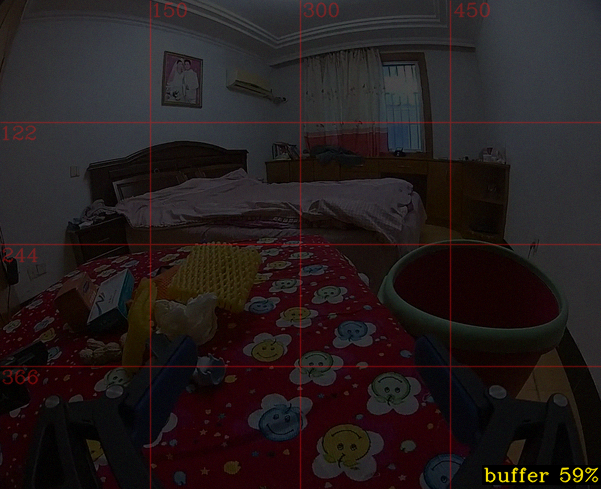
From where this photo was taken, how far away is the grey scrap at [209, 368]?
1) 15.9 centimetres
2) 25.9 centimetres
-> 1) 15.9 centimetres
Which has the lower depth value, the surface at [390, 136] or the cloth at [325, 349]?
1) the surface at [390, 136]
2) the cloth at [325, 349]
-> 2) the cloth at [325, 349]
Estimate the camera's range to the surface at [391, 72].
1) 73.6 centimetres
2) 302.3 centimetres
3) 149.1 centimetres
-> 2) 302.3 centimetres
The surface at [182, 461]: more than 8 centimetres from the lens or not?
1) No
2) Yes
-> 2) Yes
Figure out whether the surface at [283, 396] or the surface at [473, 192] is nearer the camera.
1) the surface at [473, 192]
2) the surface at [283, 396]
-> 2) the surface at [283, 396]
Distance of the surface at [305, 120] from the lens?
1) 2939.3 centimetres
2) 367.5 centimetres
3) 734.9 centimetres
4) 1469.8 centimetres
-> 2) 367.5 centimetres
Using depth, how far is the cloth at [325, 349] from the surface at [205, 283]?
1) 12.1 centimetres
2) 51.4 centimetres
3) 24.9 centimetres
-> 1) 12.1 centimetres
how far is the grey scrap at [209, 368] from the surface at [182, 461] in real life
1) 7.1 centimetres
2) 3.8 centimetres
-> 1) 7.1 centimetres
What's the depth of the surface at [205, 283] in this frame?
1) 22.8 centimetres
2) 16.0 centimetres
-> 1) 22.8 centimetres
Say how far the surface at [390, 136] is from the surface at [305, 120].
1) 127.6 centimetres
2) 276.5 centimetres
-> 1) 127.6 centimetres
